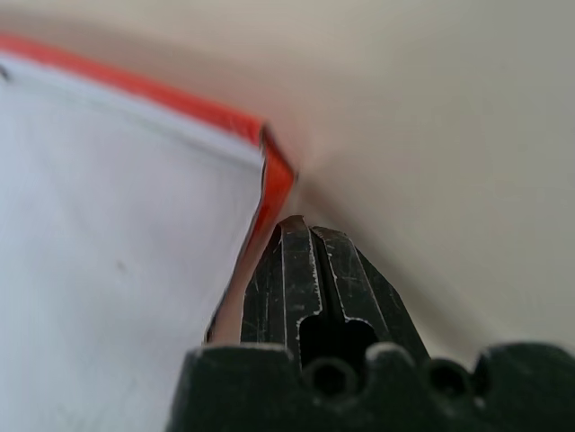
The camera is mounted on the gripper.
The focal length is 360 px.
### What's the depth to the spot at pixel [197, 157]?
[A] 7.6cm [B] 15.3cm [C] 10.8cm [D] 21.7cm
C

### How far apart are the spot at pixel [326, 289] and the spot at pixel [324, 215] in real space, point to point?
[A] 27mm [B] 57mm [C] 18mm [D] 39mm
D

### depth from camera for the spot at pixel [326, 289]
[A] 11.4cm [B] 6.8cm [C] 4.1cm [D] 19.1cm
B

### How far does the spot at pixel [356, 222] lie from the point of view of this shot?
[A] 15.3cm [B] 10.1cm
B

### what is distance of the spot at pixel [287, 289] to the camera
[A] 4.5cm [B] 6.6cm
B

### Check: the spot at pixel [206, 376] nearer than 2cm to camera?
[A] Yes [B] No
B

